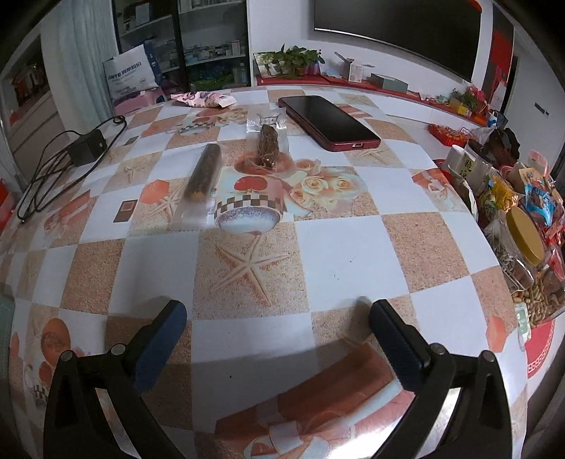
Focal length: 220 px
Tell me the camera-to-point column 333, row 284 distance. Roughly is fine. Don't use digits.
Five inches.

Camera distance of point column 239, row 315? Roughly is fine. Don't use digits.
Four inches.

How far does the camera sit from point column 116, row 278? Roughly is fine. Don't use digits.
Five inches.

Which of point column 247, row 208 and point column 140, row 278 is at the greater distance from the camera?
Point column 247, row 208.

